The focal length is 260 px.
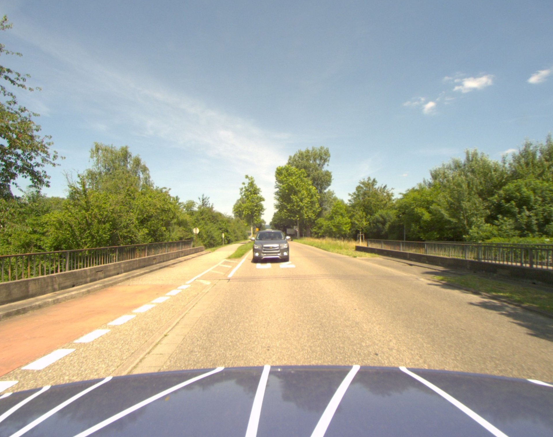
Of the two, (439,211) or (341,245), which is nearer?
(341,245)

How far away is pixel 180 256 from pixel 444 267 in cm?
1310

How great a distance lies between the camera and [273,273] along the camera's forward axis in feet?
33.2

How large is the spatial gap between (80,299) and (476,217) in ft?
92.8

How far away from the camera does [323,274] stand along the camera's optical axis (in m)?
9.69

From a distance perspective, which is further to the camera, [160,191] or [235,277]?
[160,191]

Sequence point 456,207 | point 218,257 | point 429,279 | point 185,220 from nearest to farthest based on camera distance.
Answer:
1. point 429,279
2. point 218,257
3. point 185,220
4. point 456,207

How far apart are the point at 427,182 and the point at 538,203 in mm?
12173

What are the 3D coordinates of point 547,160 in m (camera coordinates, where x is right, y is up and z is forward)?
(23.06, 4.83, 23.65)

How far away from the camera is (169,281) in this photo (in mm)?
8719

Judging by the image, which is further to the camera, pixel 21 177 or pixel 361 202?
pixel 361 202

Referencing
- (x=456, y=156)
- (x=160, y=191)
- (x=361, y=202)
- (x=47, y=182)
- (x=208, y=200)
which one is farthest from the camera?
(x=361, y=202)

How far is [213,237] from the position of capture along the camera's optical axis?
32885 millimetres

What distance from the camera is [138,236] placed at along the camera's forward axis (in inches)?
662

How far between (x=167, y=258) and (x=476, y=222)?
25.8 meters

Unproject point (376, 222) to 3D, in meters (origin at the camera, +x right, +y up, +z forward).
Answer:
(18.24, -0.96, 49.10)

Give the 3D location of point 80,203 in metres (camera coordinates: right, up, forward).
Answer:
(-12.98, 0.96, 17.01)

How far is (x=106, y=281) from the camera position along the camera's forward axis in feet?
26.4

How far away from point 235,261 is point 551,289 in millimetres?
11930

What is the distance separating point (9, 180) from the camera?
9216 mm

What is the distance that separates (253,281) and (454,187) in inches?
916

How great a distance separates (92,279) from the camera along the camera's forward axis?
24.3 ft

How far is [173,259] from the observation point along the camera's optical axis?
13.9m
